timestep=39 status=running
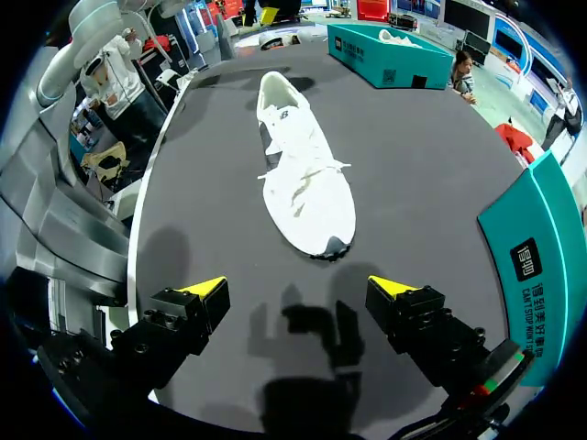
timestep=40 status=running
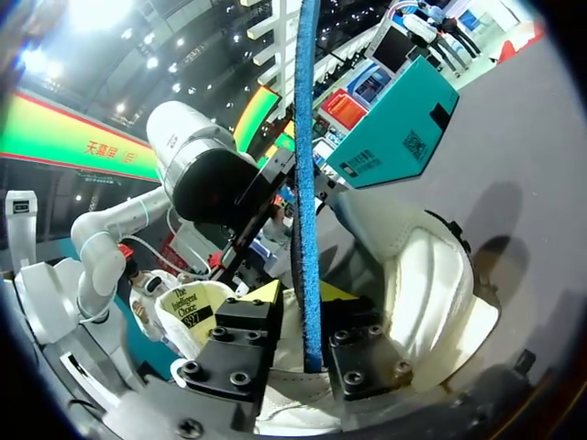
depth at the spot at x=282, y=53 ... 5426 mm.
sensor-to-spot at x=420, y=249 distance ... 80 mm.
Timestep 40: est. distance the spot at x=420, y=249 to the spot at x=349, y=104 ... 8002 mm.
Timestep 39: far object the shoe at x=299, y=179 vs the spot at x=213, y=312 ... The shoe at x=299, y=179.
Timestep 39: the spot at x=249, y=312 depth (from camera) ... 219 mm.
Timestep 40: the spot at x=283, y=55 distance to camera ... 5536 mm.
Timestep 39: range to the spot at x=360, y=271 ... 225 mm.
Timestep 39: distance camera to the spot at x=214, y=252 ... 263 mm.
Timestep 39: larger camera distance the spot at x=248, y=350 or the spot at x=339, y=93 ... The spot at x=339, y=93.
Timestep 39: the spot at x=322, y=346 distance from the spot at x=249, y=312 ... 101 mm.
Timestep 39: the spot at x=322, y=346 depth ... 188 mm.
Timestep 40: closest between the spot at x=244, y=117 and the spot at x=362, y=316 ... The spot at x=362, y=316.
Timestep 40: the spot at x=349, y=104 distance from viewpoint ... 6561 mm.
